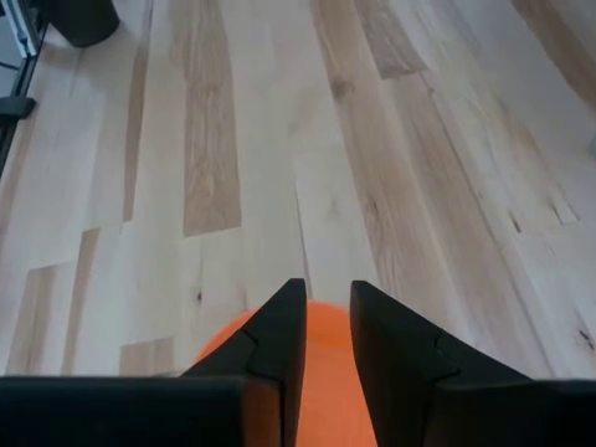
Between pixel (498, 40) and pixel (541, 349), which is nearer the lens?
pixel (541, 349)
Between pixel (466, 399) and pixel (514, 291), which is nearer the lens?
pixel (466, 399)
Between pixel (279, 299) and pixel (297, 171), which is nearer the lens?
pixel (279, 299)
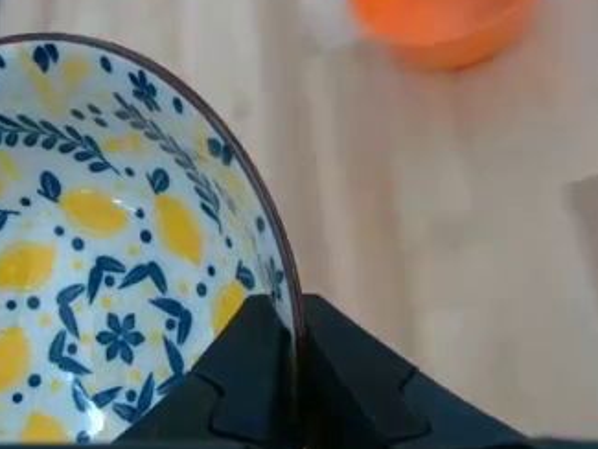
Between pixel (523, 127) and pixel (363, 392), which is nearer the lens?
pixel (363, 392)
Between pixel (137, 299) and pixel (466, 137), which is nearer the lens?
pixel (137, 299)
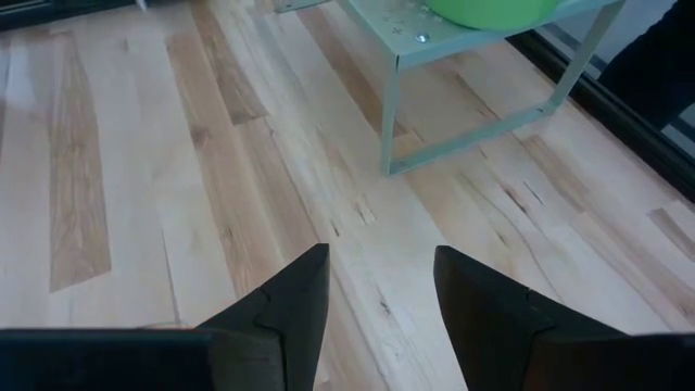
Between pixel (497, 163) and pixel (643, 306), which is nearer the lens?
pixel (643, 306)
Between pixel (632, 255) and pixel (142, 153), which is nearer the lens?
pixel (632, 255)
